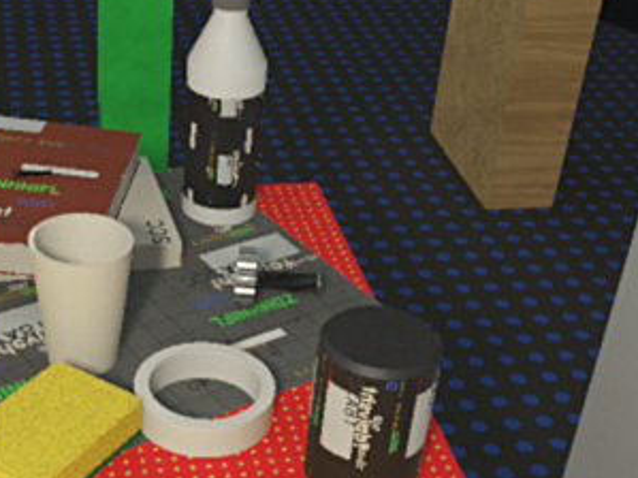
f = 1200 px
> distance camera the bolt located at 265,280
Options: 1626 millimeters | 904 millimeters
904 millimeters
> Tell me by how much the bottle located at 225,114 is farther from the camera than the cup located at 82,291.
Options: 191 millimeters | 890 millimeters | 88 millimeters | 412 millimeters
191 millimeters
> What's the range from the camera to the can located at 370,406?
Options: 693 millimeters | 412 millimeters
693 millimeters
